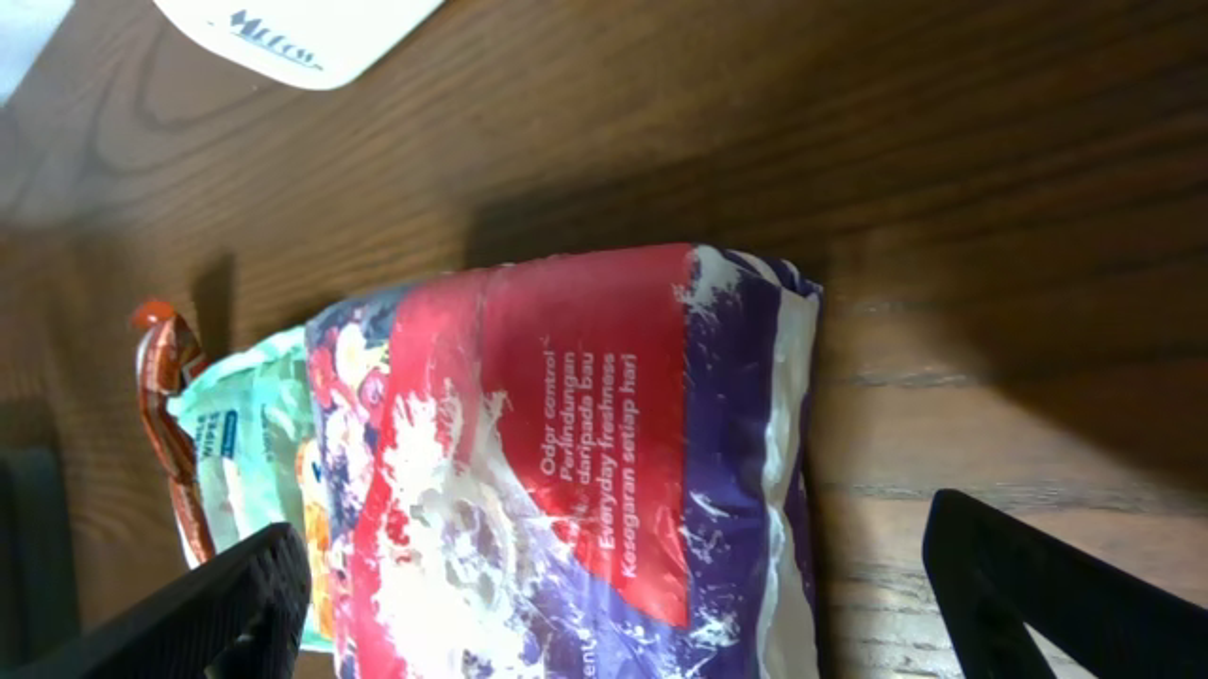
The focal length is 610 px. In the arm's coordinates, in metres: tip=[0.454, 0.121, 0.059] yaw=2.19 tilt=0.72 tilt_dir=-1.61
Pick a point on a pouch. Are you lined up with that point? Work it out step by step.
Pouch: at (604, 453)
Going straight down, the gripper lands at: (632, 542)
Error right in the picture ≈ -0.005 m
Error up in the picture ≈ 0.015 m
Picture right, in the arm's axes = (cos(yaw), sin(yaw)) = (cos(2.19), sin(2.19)) = (-0.580, 0.814)
Picture up, in the arm's axes = (-sin(yaw), cos(yaw)) = (-0.814, -0.580)
Move = error right * picture right + error up * picture up = -0.005 * (-0.580, 0.814) + 0.015 * (-0.814, -0.580) = (-0.009, -0.013) m
Goal = tip + move = (0.454, 0.121) + (-0.009, -0.013) = (0.445, 0.108) m
Length of the move = sqrt((-0.009)^2 + (-0.013)^2) = 0.016 m
Lined up (within 0.02 m)? 0.016 < 0.02, so yes
